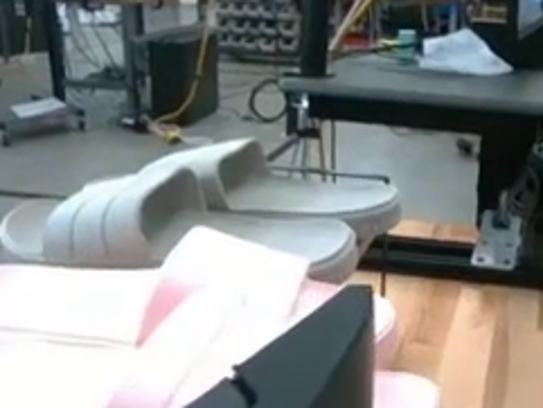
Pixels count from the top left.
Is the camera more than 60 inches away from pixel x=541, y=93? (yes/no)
no
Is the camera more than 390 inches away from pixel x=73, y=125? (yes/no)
no
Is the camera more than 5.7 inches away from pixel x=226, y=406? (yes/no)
no
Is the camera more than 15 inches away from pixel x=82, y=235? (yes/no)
yes
